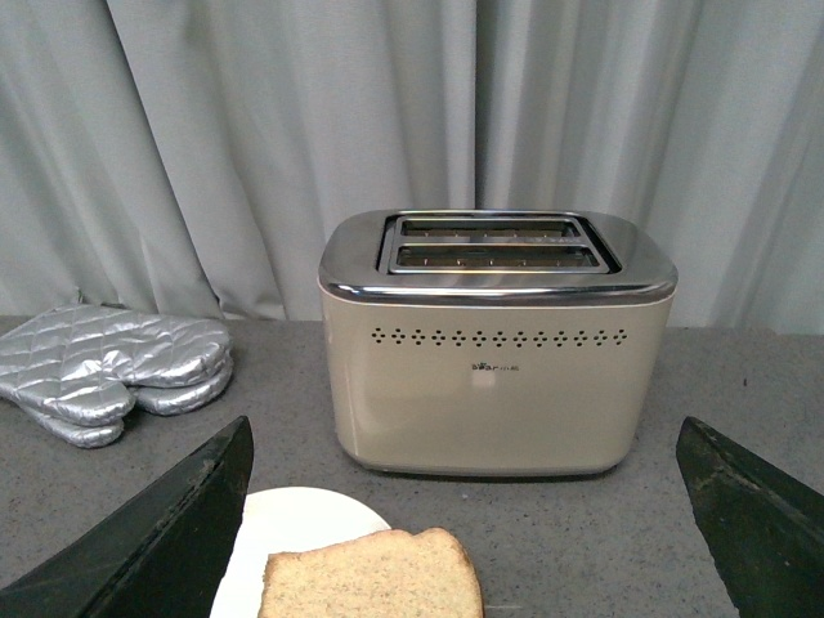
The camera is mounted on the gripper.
1. The toaster is the target. Which way does the round white plate at (285, 518) have to move in the image to reach it, right or left?
right
2. left or right: gripper position relative to the bread in the image?
right
3. Using the toaster as the origin, is the bread up or down along the image's vertical axis?
down
